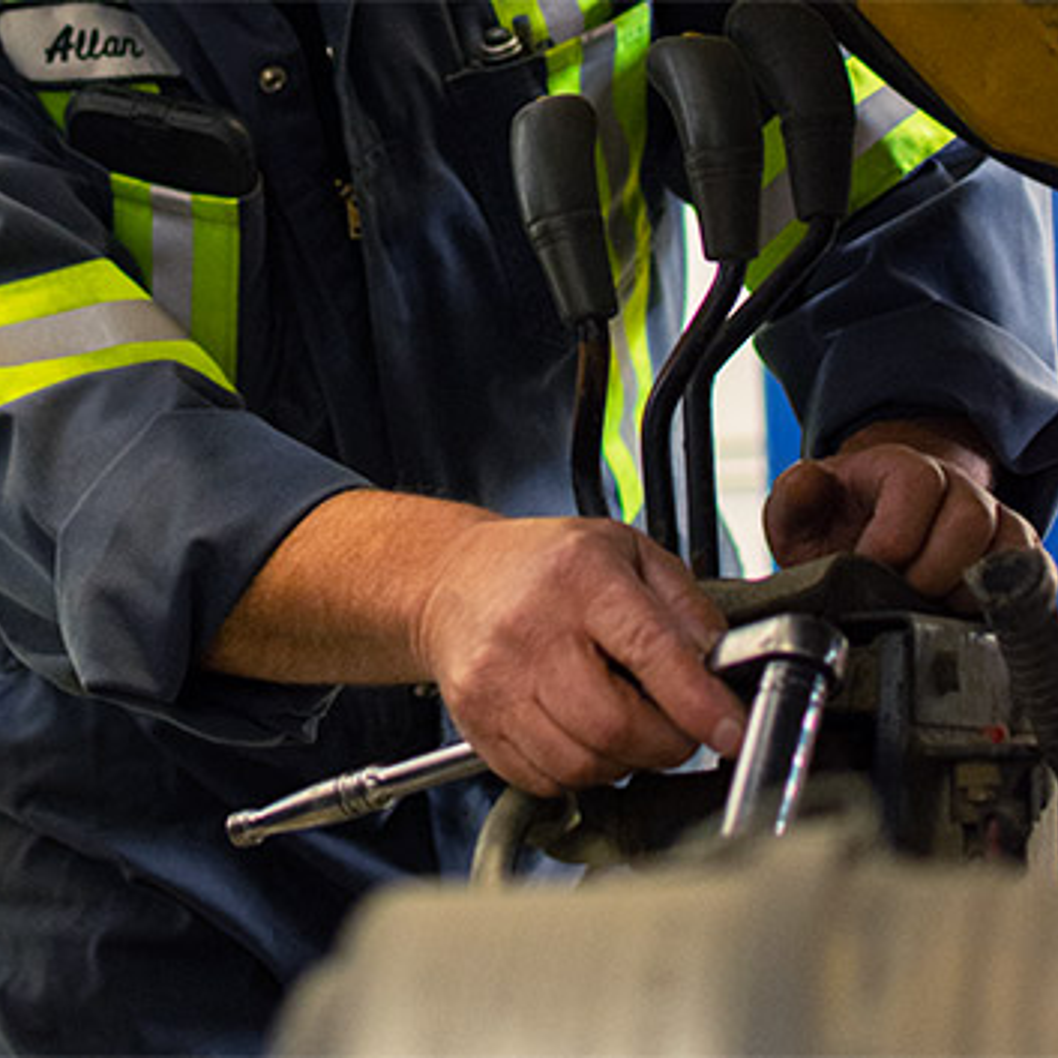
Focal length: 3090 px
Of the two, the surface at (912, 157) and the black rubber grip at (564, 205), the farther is the surface at (912, 157).
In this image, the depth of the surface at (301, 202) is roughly 166 centimetres.
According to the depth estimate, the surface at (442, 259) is 167 centimetres from the camera.
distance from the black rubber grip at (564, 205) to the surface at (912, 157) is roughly 50 centimetres
